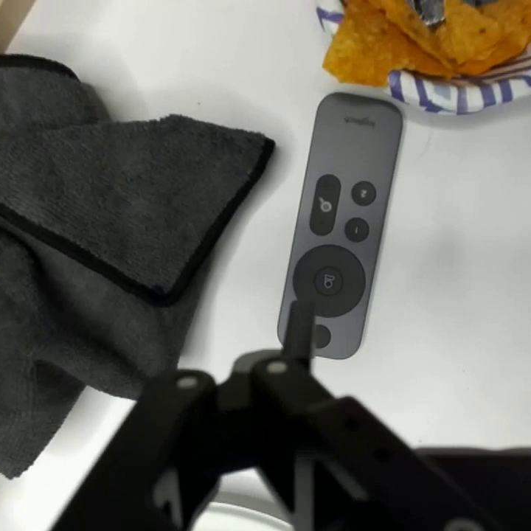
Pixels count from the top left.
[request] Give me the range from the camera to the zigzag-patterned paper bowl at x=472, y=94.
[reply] 254 millimeters.
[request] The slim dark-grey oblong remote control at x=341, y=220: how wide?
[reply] 47 millimeters.
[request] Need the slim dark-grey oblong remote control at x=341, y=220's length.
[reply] 142 millimeters.
